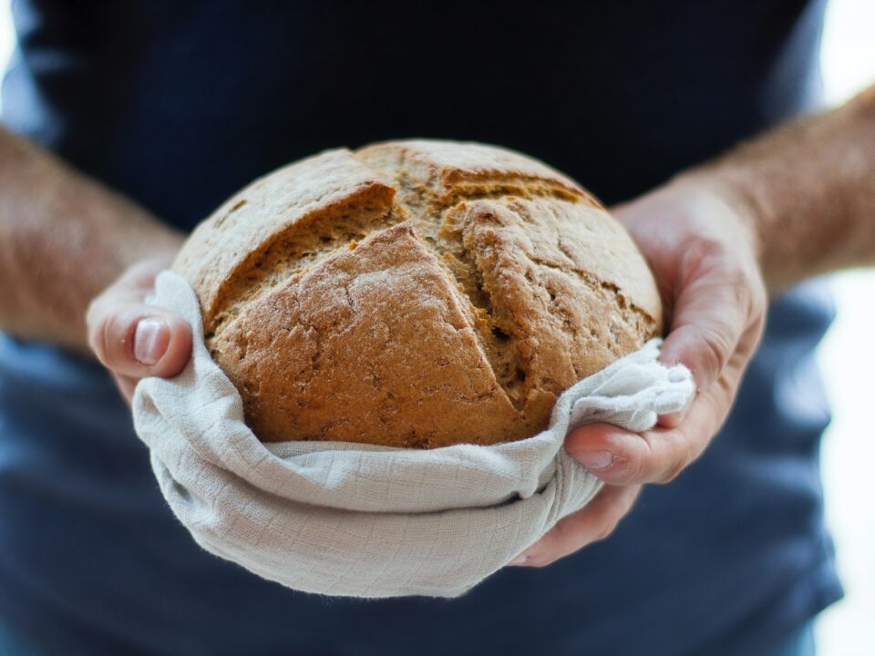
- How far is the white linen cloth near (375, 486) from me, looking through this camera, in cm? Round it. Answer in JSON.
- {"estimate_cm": 51}
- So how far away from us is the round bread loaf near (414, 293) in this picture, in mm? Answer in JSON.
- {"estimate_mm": 530}
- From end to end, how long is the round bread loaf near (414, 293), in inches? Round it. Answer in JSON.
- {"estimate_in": 8}
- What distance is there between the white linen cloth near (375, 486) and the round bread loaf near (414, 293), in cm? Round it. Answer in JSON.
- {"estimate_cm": 9}
